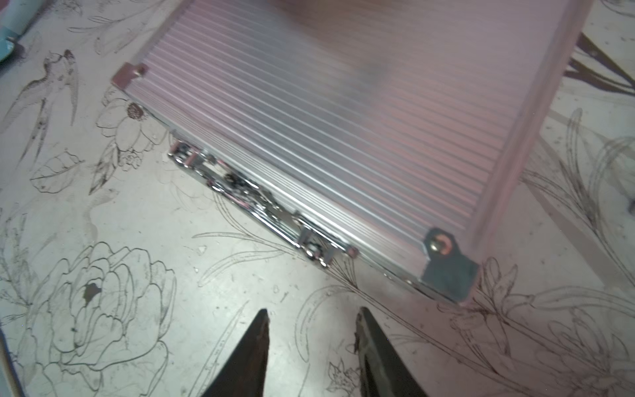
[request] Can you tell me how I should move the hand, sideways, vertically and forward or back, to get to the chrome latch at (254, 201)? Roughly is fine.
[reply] left by 3 centimetres / up by 3 centimetres / forward by 5 centimetres
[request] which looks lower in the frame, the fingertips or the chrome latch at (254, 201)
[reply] the fingertips
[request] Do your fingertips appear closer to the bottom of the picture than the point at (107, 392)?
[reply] no
